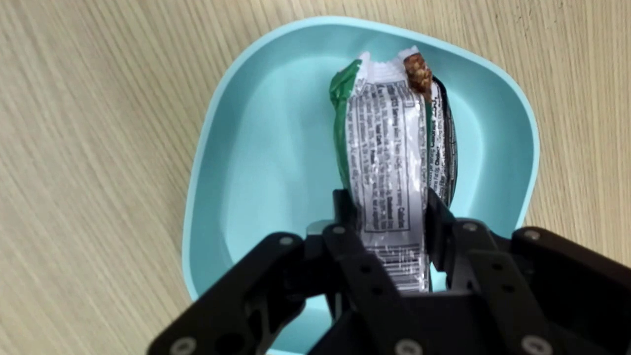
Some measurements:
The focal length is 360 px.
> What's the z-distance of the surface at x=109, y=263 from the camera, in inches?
The depth is 7.9 inches.
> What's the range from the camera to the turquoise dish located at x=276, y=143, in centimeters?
Somewhere near 20.0 centimeters.
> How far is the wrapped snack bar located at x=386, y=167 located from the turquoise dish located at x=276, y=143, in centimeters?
Roughly 8.0 centimeters in a straight line.
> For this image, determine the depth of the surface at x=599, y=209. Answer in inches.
Its depth is about 10.0 inches.
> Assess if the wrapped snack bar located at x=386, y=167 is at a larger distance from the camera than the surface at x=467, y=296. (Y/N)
Y.
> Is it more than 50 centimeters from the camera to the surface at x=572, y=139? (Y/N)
N.
